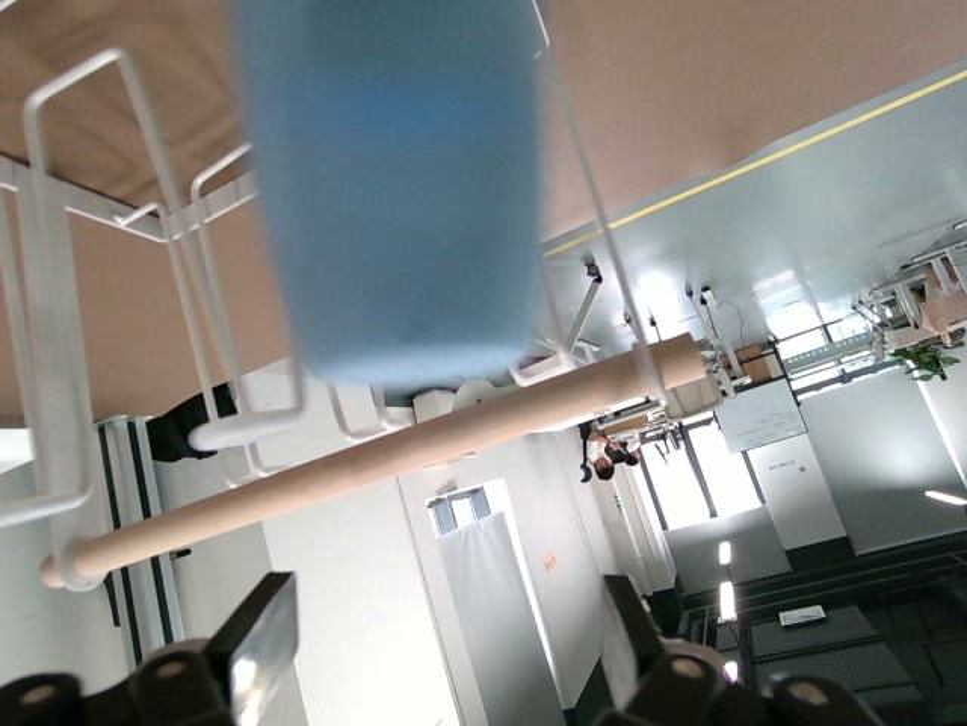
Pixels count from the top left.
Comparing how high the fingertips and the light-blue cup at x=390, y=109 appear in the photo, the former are lower.
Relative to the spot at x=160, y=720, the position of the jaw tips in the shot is higher.
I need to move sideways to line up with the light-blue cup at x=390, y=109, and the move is 1.1 centimetres left.
